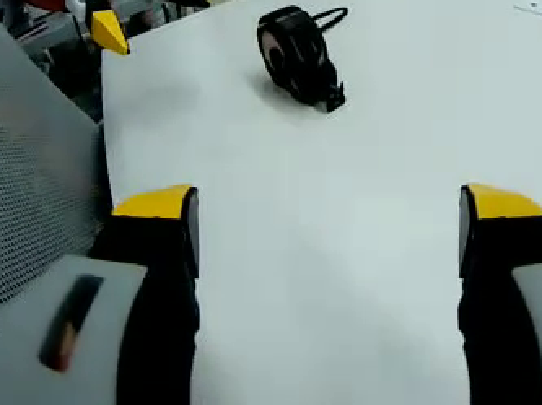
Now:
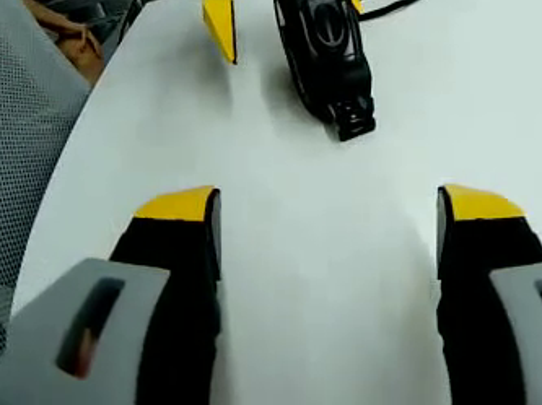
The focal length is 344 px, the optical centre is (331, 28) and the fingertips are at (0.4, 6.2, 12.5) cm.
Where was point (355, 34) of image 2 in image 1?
[323, 46]
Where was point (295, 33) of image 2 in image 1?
[288, 50]
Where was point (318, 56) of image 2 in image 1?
[304, 62]
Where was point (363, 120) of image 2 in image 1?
[338, 96]
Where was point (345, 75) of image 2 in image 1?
[322, 72]
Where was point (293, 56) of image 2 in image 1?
[284, 67]
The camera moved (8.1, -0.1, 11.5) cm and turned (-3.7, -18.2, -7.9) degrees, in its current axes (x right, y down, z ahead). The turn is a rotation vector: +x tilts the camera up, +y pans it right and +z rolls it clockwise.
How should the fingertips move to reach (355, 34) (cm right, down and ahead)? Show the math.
Match in image 1: (323, 46)
Lens distortion: small
Corrected for the turn = (323, 46) rotated by (3.7, 18.2, 7.9) degrees = (434, 30)
Disparity in x = 434 − 355 = 79 px
Pixels from centre = 434 − 331 = 103 px
Depth = (focal length × move right − pixels from centre × move ahead) / disparity = (344 × 8.1 − 103 × 11.5) / 79 = (2786.4 − 1184.5) / 79 = 1601.9 / 79 = 20.3 cm
Right of the camera = (x − centre x) × depth / focal length = (355 − 331) × 20.3 / 344 = 1.4 cm
Down from the camera = (y − centre y) × depth / focal length = (34 − 28) × 20.3 / 344 = 0.4 cm
From the fingertips = (right, down, depth) − fingertips = (1.4, 0.4, 20.3) − (0.4, 6.2, 12.5) = (1.0, -5.8, 7.8) cm
Between the fingers? no
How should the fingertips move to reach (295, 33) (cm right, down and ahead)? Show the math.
Match in image 1: (288, 50)
Lens distortion: small
Corrected for the turn = (288, 50) rotated by (3.7, 18.2, 7.9) degrees = (397, 29)
Disparity in x = 397 − 295 = 102 px
Pixels from centre = 397 − 331 = 66 px
Depth = (focal length × move right − pixels from centre × move ahead) / disparity = (344 × 8.1 − 66 × 11.5) / 102 = (2786.4 − 759) / 102 = 2027.4 / 102 = 19.9 cm
Right of the camera = (x − centre x) × depth / focal length = (295 − 331) × 19.9 / 344 = -2.1 cm
Down from the camera = (y − centre y) × depth / focal length = (33 − 28) × 19.9 / 344 = 0.3 cm
From the fingertips = (right, down, depth) − fingertips = (-2.1, 0.3, 19.9) − (0.4, 6.2, 12.5) = (-2.5, -5.9, 7.4) cm
Between the fingers? no
